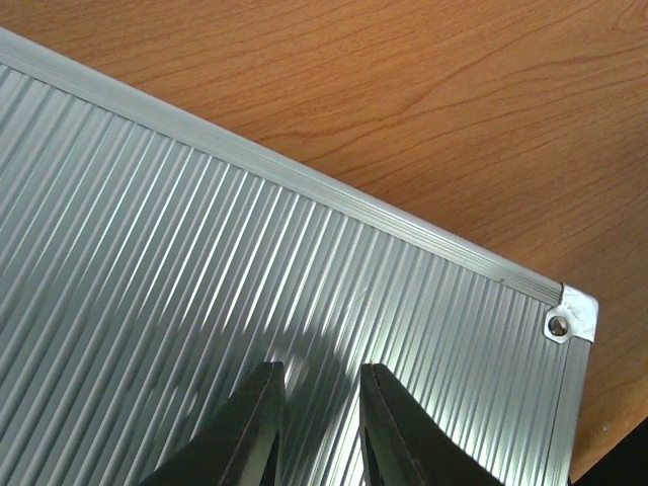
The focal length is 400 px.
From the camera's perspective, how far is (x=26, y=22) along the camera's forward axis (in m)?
0.150

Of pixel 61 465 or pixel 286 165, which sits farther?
pixel 286 165

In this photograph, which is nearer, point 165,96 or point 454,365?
point 454,365

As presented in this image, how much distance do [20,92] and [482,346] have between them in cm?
14.8

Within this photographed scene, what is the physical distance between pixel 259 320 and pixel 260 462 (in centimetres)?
4.0

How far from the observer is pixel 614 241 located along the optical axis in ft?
0.687

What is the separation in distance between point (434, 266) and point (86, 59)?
0.154 m

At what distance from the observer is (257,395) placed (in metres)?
0.074

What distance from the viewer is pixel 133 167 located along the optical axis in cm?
10.8

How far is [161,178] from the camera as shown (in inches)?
4.29

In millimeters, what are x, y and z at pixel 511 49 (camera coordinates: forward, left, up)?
(211, -103, 105)

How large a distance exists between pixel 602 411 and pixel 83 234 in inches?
9.20

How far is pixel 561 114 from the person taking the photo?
213mm

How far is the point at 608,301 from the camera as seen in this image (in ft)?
0.664

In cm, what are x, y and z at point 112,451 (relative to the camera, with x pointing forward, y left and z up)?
(9.1, 4.8, -4.8)

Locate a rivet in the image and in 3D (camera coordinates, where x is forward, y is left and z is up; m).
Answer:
(558, 325), at (0.124, -0.076, -0.025)

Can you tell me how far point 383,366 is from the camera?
87 millimetres

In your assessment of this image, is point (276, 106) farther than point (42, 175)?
Yes
